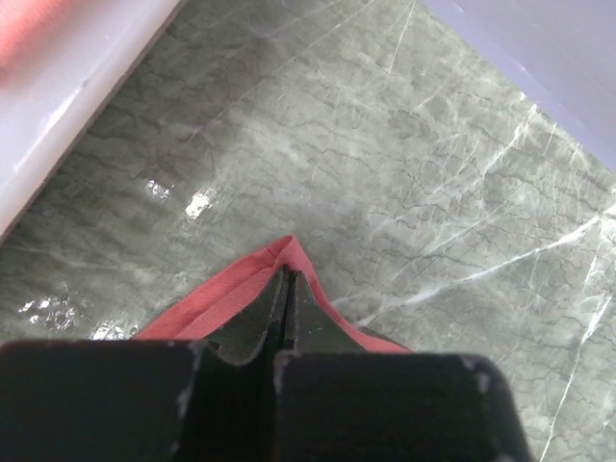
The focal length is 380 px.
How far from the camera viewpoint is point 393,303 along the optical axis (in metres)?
0.188

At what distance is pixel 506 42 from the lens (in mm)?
191

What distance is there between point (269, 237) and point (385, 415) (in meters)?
0.148

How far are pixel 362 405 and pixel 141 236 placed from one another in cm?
15.5

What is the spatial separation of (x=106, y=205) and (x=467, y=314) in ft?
0.599

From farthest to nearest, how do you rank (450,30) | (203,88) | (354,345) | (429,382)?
(450,30), (203,88), (354,345), (429,382)

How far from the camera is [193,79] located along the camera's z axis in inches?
6.56

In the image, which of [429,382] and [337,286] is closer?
[429,382]

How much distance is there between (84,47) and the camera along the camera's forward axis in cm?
6.1

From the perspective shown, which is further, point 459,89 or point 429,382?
point 459,89

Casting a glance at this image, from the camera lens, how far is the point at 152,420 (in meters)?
0.030

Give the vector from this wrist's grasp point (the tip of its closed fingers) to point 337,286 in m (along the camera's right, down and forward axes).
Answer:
(0.021, 0.008, 0.033)

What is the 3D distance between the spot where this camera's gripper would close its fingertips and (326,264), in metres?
0.036

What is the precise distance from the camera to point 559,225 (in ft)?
0.675

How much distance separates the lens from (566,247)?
0.679ft

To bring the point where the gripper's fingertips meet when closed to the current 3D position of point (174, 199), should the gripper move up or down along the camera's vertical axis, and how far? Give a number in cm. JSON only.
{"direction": "up", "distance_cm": 3.3}

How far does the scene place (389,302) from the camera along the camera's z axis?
18.8 centimetres

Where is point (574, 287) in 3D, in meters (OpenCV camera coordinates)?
(0.150, 0.030, 0.209)

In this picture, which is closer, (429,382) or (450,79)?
(429,382)

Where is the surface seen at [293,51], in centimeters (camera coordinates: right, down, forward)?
(-0.6, -8.5, 17.5)

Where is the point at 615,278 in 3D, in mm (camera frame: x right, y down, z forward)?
(178, 26, 214)

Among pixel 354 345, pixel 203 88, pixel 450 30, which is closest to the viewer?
pixel 354 345

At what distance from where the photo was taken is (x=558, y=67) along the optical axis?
0.607 feet

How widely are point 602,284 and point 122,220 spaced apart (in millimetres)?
256

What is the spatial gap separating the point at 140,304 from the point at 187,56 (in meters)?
0.112

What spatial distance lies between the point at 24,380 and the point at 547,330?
9.40 inches

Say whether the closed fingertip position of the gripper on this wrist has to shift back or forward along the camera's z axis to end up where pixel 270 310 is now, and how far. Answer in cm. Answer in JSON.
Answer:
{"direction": "back", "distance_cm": 4.9}
